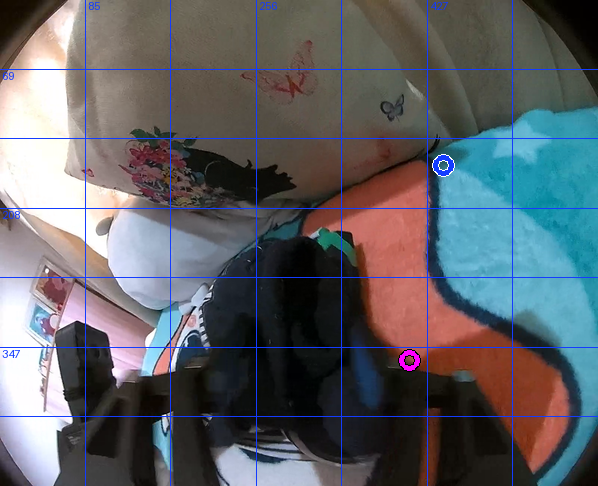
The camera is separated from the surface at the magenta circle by 10 cm.
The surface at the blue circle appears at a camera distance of 14 cm.
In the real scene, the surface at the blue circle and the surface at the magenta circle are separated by 14 cm, point to point.
